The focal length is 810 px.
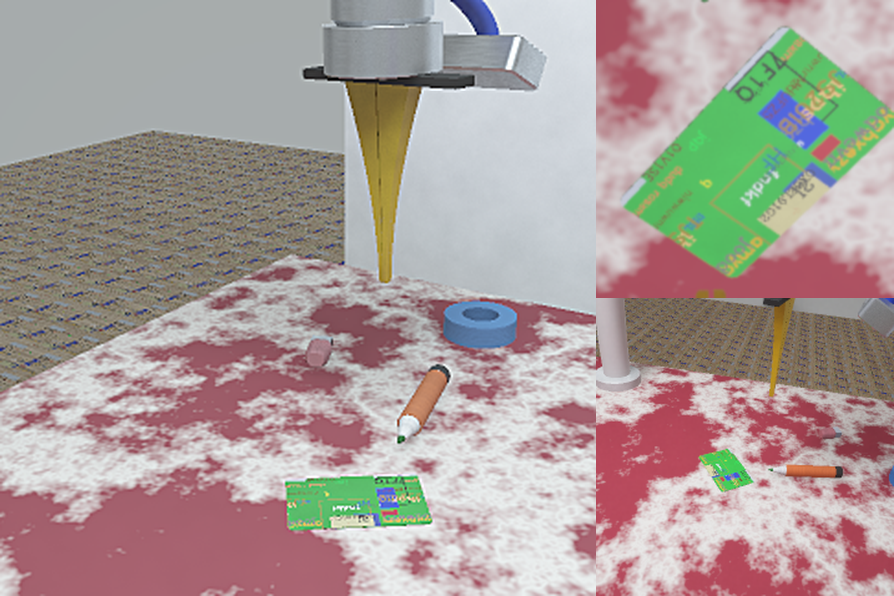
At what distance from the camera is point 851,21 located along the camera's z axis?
10.02 inches

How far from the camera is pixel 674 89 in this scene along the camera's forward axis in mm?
261

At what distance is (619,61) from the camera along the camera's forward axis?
0.255 m

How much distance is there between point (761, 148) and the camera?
27.4 centimetres

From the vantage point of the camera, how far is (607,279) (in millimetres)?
297
